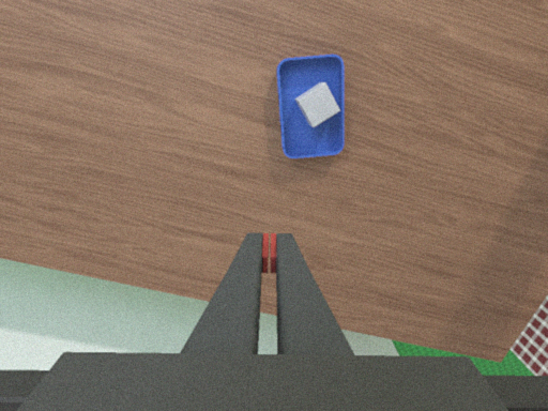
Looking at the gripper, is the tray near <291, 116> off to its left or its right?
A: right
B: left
A: right
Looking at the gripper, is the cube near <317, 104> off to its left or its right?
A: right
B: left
A: right
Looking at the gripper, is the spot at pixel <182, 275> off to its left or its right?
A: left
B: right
A: left
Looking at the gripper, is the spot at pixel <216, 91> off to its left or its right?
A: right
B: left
B: left
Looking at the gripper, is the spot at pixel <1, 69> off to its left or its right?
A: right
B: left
B: left
